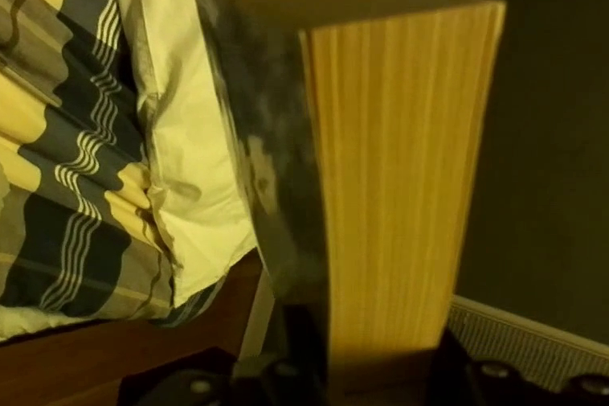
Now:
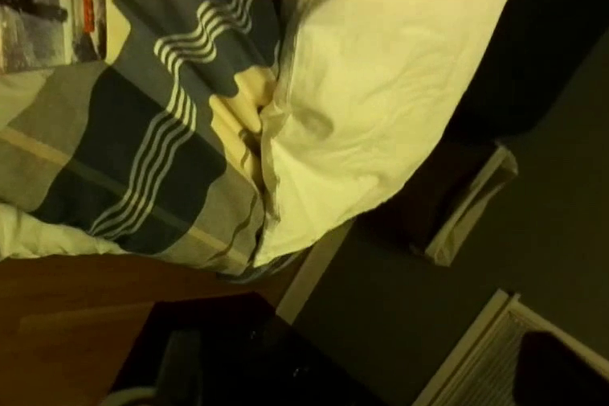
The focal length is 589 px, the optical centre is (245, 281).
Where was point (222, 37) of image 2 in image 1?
[100, 151]
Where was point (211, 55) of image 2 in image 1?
[96, 167]
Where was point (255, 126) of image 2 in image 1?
[144, 204]
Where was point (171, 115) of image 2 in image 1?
[82, 213]
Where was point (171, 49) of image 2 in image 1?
[67, 170]
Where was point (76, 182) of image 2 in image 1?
[24, 272]
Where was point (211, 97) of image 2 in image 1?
[105, 193]
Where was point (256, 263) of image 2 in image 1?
[176, 304]
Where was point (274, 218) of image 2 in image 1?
[179, 266]
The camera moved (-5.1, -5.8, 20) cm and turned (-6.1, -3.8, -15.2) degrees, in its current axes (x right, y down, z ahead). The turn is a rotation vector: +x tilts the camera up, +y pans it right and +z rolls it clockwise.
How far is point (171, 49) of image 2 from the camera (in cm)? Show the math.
Same point in image 1: (67, 170)
Lens distortion: small
Without the rotation = (67, 170) rotated by (6.1, 3.8, 15.2) degrees = (148, 68)
Disparity in x = 148 - 171 = -23 px
Pixels from centre = 148 - 245 = -97 px
Depth = (focal length · move right - pixels from centre · move ahead) / disparity = (589 · (-5.1) - (-97) · 20) / (-23) = (-3003.9 - (-1940)) / (-23) = -1063.9 / (-23) = 46.3 cm
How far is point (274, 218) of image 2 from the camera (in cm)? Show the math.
Same point in image 1: (179, 266)
Lens distortion: small
Without the rotation = (179, 266) rotated by (6.1, 3.8, 15.2) degrees = (232, 192)
Disparity in x = 232 - 274 = -42 px
Pixels from centre = 232 - 245 = -13 px
Depth = (focal length · move right - pixels from centre · move ahead) / disparity = (589 · (-5.1) - (-13) · 20) / (-42) = (-3003.9 - (-260)) / (-42) = -2743.9 / (-42) = 65.3 cm
